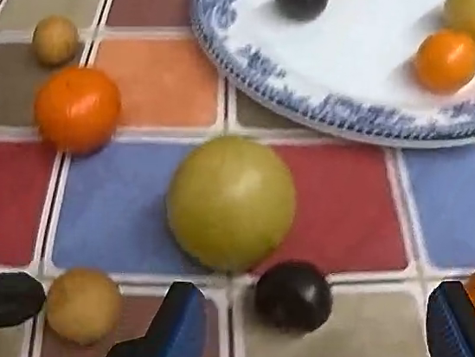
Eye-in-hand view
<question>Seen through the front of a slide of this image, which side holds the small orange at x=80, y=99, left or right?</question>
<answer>Left.</answer>
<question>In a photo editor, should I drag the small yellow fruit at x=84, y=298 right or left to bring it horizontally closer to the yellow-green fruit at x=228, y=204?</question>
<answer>Right.</answer>
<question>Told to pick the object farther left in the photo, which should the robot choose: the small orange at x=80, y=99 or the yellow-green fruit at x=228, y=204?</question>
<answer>The small orange.</answer>
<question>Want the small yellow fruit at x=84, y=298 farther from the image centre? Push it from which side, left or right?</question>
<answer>Right.</answer>
